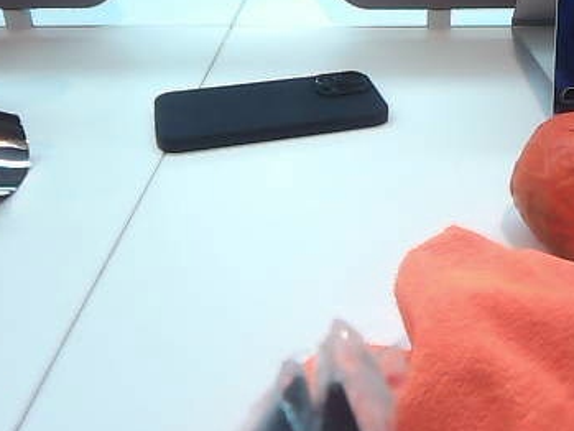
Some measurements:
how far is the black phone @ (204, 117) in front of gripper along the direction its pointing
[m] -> About 0.389m.
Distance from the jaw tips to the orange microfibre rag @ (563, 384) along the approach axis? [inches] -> About 4.7in.
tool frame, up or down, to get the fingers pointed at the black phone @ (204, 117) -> Down.
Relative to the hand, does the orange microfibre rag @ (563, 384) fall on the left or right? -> Right.
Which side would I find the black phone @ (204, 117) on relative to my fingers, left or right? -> Left.
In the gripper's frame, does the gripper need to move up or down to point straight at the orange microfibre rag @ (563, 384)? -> Down.
